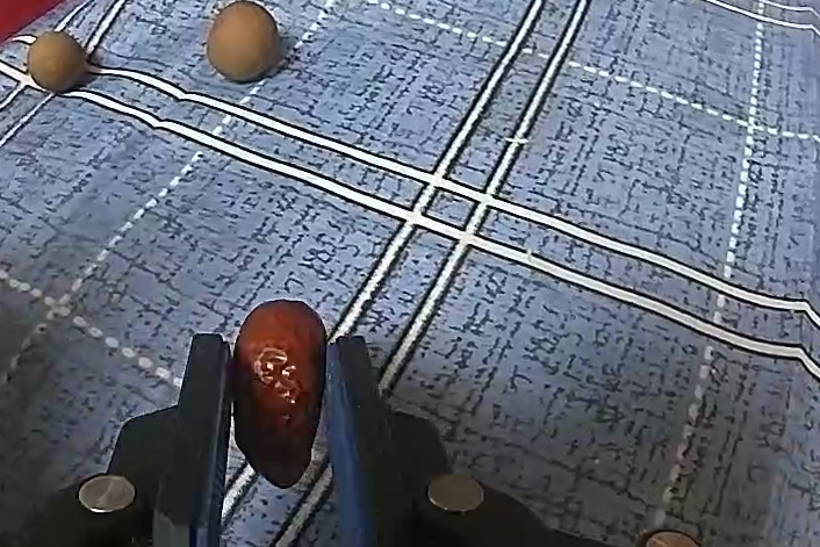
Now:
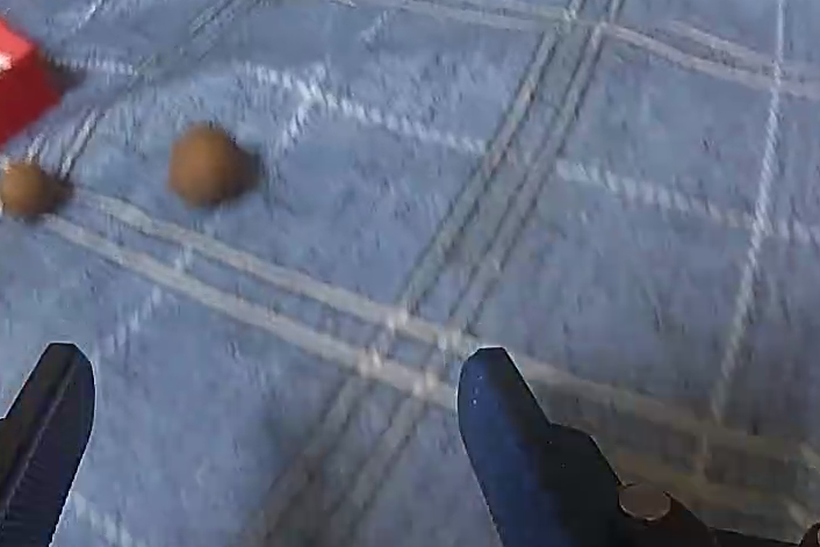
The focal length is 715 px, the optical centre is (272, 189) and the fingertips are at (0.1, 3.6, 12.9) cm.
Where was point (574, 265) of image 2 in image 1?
[591, 144]
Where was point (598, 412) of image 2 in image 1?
[625, 263]
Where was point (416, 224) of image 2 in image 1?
[444, 102]
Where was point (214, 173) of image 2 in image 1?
[255, 48]
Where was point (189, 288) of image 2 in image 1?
[230, 150]
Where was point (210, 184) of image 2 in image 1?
[249, 58]
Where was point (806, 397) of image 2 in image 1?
[803, 267]
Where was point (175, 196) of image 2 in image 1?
[211, 69]
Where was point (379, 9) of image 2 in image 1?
out of view
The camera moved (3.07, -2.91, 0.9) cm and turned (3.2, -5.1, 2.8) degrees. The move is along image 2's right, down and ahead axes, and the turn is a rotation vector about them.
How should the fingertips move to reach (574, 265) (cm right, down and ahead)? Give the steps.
Same point in image 1: (591, 144)
Lens distortion: too large to triangulate
Estimated depth ≈ 18.3 cm
Right of the camera ≈ 8.3 cm
Down from the camera ≈ 2.1 cm
Offset = (right, down, depth) - fingertips = (8.3, 2.1, 18.3) - (0.1, 3.6, 12.9) = (8.2, -1.5, 5.4) cm
Between the fingers? no
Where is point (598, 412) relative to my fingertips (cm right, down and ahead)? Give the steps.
Same point in image 1: (625, 263)
Lens distortion: too large to triangulate
Estimated depth ≈ 15.2 cm
Right of the camera ≈ 7.8 cm
Down from the camera ≈ 5.3 cm
Offset = (right, down, depth) - fingertips = (7.8, 5.3, 15.2) - (0.1, 3.6, 12.9) = (7.7, 1.7, 2.3) cm
Between the fingers? no
